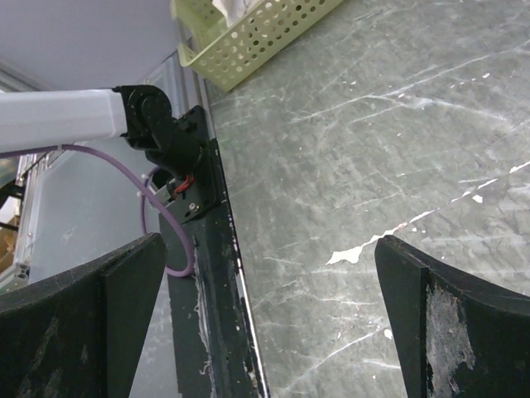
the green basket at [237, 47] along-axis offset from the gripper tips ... 40.6 cm
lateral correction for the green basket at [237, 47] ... 6.2 cm to the left
